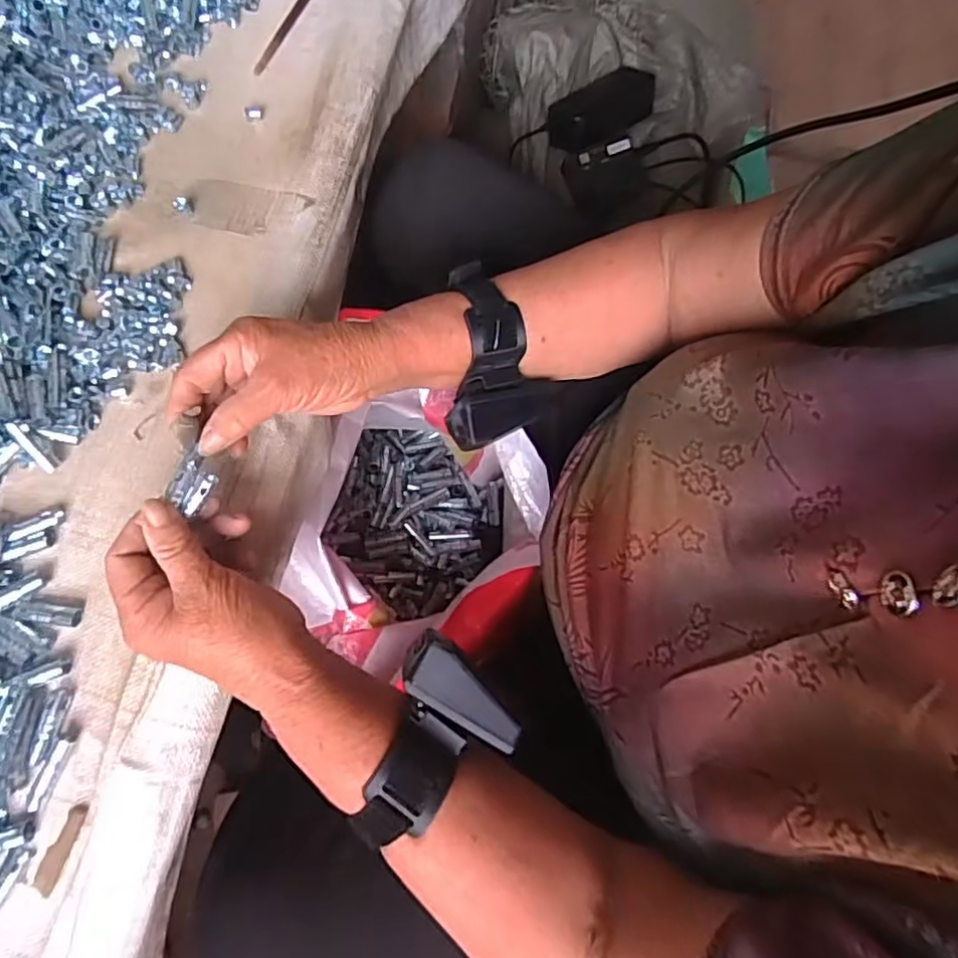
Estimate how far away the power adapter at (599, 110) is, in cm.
75.5
